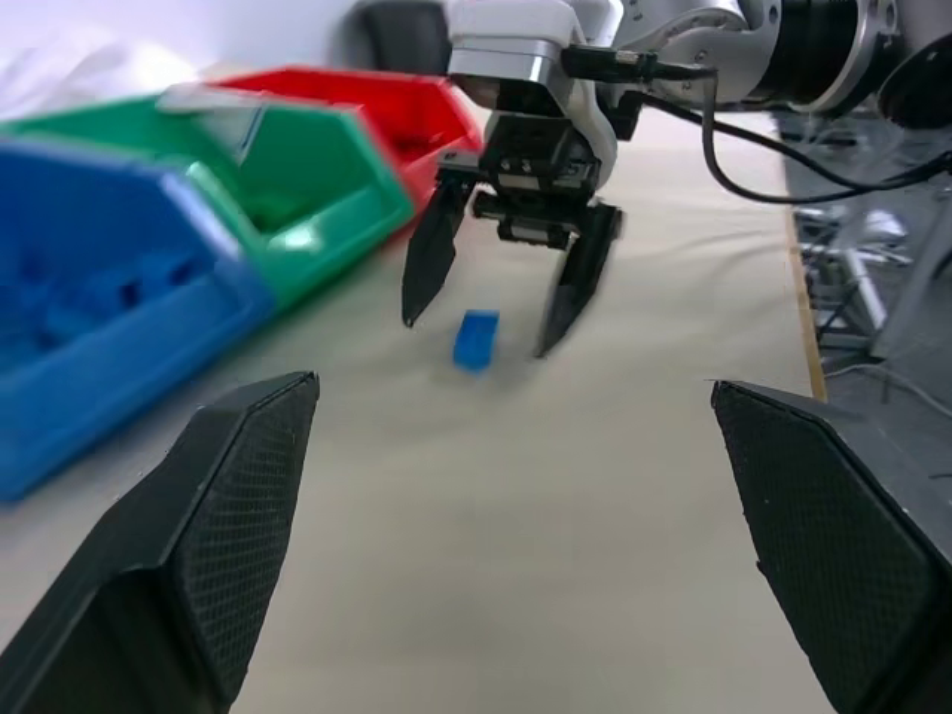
I'd like to know the width of the block. Tell me briefly. -> Close to 0.016 m.
please estimate depth for the block
Tell me briefly. -> Maybe 0.240 m.
